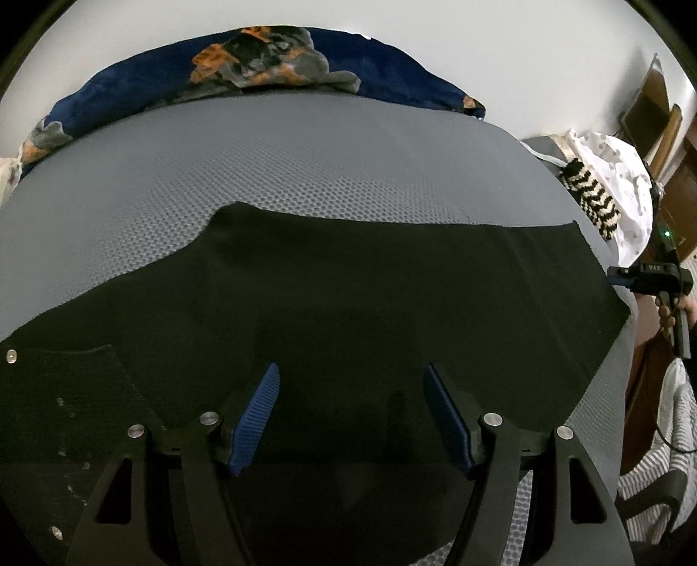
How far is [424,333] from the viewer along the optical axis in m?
0.167

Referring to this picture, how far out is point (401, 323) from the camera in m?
0.167

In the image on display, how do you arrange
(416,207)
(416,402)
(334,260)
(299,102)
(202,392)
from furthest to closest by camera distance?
(299,102), (416,207), (334,260), (416,402), (202,392)

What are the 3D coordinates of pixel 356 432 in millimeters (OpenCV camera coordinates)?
(4, 70, 122)

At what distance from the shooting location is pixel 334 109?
1.099 feet

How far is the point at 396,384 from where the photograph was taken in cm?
14.3

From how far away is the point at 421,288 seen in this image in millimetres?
187

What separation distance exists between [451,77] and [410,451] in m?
0.742

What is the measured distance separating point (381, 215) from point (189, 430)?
20.8cm

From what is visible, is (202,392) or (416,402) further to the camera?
(416,402)

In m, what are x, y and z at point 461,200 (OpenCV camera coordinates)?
(0.126, -0.105, 0.269)

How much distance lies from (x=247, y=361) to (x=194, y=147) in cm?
25.2

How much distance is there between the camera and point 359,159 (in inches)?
10.51

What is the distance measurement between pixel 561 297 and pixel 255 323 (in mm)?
297

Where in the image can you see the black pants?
[348, 304]

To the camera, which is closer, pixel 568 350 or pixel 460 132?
pixel 568 350

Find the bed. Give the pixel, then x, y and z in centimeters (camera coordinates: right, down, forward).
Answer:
[304,165], at (-4.3, -12.6, 24.1)

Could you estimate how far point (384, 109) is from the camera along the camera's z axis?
378mm

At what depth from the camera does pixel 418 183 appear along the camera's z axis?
0.266 metres
